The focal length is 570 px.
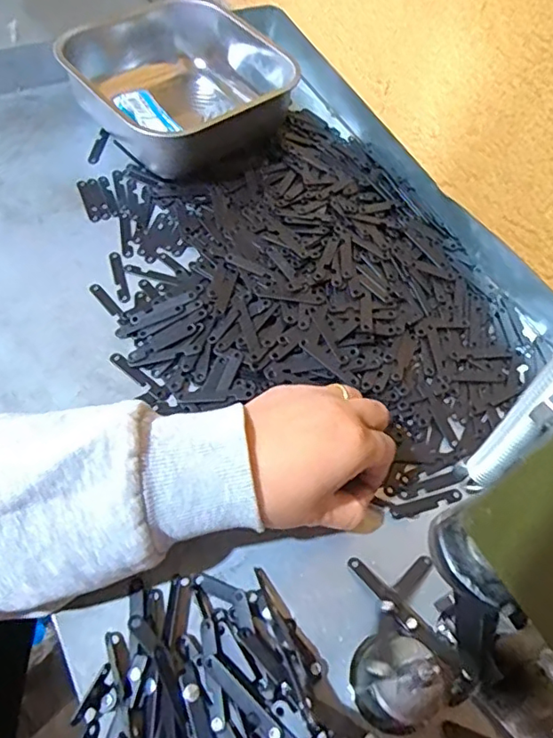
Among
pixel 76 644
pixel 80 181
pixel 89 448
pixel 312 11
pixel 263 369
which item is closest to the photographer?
pixel 89 448

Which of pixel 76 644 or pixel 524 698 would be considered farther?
pixel 76 644

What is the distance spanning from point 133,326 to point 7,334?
8.9 cm

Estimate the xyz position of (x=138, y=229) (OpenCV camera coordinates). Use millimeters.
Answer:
(-115, -116, 470)

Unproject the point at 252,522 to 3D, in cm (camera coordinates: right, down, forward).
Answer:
(-1.2, 7.8, 29.1)

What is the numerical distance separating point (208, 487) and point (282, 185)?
31.4 centimetres

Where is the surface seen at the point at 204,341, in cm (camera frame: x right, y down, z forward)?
(-5.2, -2.0, 40.6)

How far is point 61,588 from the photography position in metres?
0.282

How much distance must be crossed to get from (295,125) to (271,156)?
5.9cm

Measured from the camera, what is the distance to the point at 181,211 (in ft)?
1.592

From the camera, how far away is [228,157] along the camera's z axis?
1.673 ft

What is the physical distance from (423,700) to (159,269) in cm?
34.0

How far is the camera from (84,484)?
274 mm

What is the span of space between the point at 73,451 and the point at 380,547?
0.195 metres

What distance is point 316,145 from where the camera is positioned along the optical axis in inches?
21.44

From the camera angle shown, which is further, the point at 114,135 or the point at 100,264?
the point at 114,135

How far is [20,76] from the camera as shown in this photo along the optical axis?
539mm

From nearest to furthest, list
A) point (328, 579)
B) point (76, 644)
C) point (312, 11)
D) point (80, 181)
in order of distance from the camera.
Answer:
point (76, 644), point (328, 579), point (80, 181), point (312, 11)

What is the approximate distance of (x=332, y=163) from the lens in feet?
1.729

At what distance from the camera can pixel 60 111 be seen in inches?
21.38

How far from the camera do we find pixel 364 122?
0.573m

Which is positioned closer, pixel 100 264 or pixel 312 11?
pixel 100 264

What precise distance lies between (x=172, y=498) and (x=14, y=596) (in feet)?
0.297
